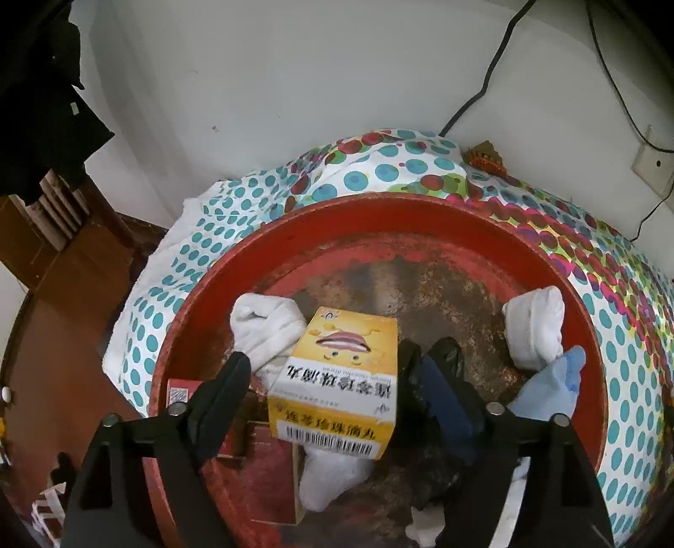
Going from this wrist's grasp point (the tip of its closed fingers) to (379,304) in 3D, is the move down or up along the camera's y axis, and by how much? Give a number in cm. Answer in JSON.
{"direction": "up", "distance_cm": 2.1}

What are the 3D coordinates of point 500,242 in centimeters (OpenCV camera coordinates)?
(14.0, -3.7, 18.8)

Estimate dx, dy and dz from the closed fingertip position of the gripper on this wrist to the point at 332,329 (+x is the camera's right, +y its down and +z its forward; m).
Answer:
(-0.002, -0.011, 0.010)

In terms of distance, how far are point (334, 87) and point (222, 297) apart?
0.326 meters

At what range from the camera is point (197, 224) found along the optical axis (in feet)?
1.557

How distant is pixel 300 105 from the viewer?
0.338 meters

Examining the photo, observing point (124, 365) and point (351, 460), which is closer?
point (351, 460)

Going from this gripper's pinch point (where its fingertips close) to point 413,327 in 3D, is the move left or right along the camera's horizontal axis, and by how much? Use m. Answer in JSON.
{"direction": "right", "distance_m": 0.057}

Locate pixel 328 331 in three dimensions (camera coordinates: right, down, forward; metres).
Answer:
(-0.004, 0.024, 0.139)

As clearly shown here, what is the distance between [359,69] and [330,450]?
39.7cm

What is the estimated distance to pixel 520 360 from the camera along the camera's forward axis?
0.141m

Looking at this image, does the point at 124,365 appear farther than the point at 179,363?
Yes

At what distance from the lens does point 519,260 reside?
0.595 feet

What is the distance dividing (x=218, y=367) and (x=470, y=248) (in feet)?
0.760

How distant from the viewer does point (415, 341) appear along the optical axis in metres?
0.176

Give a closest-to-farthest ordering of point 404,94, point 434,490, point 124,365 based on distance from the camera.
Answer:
point 434,490
point 404,94
point 124,365

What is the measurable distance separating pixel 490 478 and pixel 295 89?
458 mm

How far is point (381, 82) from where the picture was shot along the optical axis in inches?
10.41

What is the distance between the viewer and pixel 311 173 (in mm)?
305

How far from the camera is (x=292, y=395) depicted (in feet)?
0.305

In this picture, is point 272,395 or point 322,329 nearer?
point 272,395

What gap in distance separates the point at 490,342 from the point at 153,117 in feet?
2.675

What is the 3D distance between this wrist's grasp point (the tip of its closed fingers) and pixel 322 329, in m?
0.016

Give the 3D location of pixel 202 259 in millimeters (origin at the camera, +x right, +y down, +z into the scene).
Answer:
(-239, -49, 422)

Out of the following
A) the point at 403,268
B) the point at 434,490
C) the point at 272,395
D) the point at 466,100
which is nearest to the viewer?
the point at 272,395

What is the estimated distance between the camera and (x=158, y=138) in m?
0.509

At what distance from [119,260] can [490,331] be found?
1649mm
